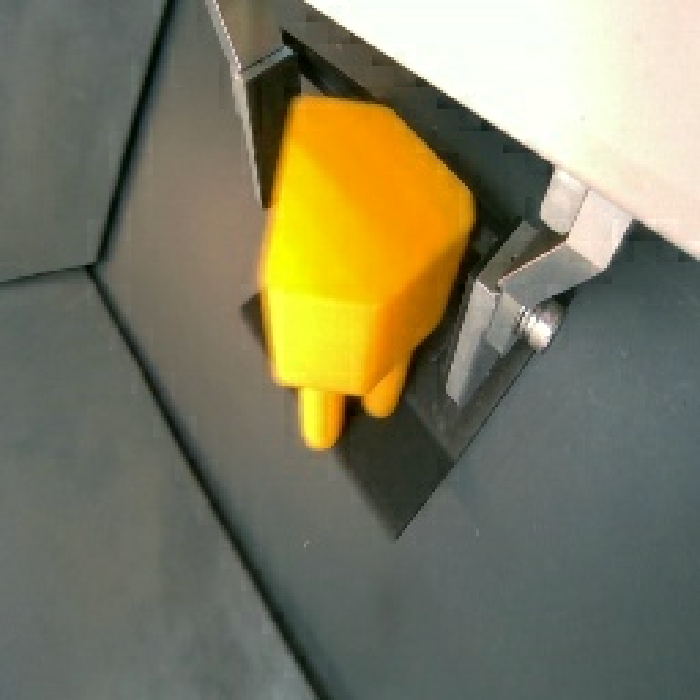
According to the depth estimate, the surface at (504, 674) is eight inches from the camera.
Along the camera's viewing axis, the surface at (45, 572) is eleven inches out.
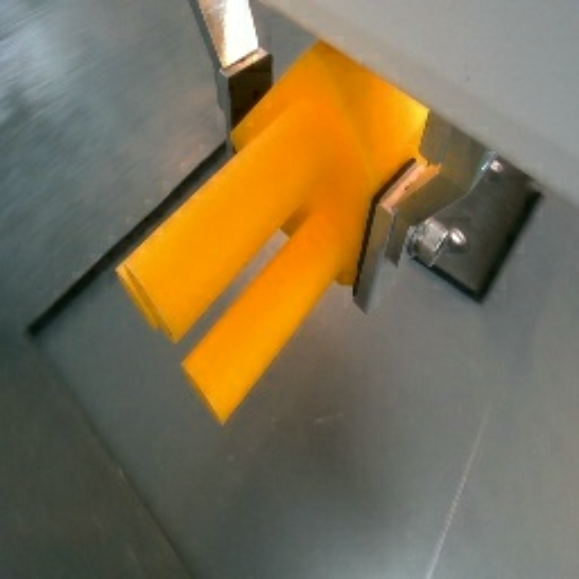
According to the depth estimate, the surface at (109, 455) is eight inches from the camera.
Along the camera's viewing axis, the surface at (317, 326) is nine inches out.
